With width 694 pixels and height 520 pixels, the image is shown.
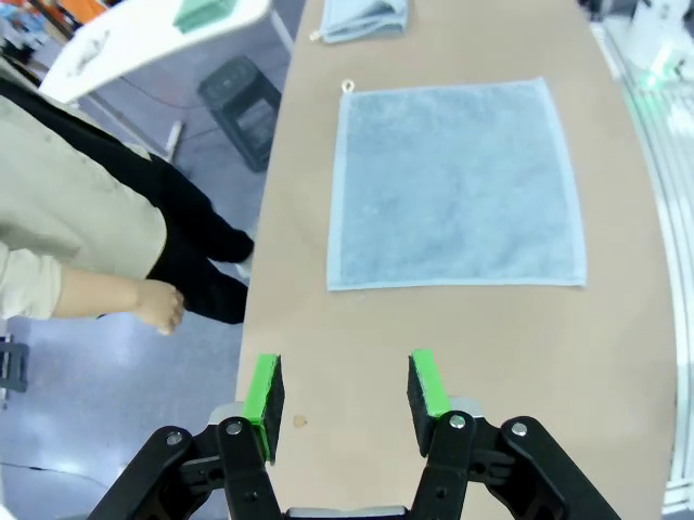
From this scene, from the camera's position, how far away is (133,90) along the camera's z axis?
249.4 cm

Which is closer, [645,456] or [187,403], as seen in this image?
[645,456]

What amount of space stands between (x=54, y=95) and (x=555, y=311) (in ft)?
5.530

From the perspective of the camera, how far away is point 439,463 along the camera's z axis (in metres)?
0.085

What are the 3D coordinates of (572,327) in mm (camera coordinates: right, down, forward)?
(278, 74, 424)

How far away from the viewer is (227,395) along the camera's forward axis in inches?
59.51

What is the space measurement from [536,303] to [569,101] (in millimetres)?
335

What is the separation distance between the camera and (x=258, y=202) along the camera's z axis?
175.9cm

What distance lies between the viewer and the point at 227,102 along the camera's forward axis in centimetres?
141.0

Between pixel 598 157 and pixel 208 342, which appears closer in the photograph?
pixel 598 157

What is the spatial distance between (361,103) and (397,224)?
23.6cm

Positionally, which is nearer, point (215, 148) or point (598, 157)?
point (598, 157)

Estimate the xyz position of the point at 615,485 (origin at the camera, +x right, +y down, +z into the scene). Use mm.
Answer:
(331, 268, 345)

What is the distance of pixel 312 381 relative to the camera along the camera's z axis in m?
0.502

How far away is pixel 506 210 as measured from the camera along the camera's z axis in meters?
0.493

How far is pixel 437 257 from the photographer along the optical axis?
0.502 meters

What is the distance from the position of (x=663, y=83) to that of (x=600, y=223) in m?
0.516

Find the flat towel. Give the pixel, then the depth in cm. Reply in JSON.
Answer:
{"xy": [455, 184], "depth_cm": 52.5}
